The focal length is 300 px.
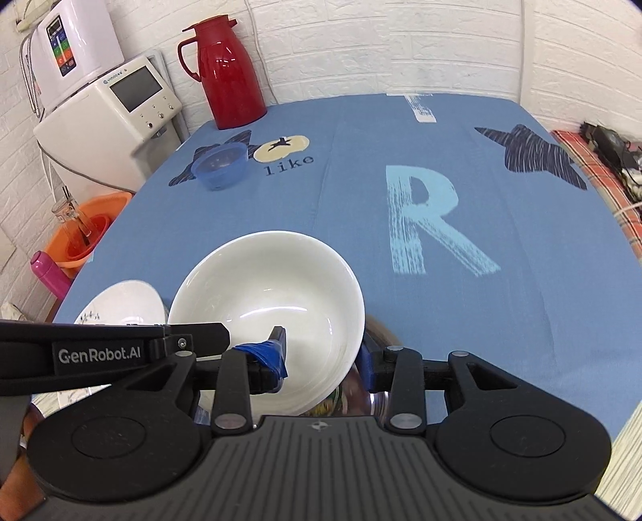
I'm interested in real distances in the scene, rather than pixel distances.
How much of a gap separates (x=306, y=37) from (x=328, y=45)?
2.21 inches

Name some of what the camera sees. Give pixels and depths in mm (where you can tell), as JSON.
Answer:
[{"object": "blue plastic bowl", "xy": [220, 164]}, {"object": "blue tabletop", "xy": [441, 320], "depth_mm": 251}, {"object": "red jug", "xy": [230, 76], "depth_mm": 585}]

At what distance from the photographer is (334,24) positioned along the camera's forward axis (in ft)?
1.79

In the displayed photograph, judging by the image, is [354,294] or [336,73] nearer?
[354,294]

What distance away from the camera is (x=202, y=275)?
153 millimetres

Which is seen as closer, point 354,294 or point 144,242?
point 354,294

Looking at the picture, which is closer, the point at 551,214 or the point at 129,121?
the point at 551,214

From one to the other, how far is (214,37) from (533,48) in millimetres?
781

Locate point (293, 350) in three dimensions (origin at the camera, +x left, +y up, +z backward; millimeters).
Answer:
(14, -48, -154)

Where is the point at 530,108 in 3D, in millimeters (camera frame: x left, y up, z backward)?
(-569, 416, -585)

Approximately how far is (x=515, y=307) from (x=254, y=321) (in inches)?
9.30

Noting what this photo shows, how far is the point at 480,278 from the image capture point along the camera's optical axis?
27.2 centimetres

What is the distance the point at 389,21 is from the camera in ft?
1.70

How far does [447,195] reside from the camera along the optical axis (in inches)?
14.15

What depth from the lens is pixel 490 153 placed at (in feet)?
1.36

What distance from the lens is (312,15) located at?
1.744 feet

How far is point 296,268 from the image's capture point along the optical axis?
0.16 meters

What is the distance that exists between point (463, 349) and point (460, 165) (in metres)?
0.29
